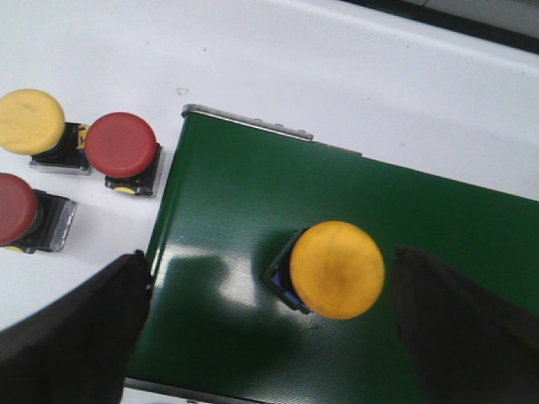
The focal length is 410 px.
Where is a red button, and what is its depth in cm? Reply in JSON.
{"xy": [120, 145], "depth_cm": 23.0}
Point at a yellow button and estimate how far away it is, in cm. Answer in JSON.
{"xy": [32, 119], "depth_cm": 22.7}
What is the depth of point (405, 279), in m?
0.107
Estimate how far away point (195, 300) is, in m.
0.225
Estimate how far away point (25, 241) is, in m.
0.246
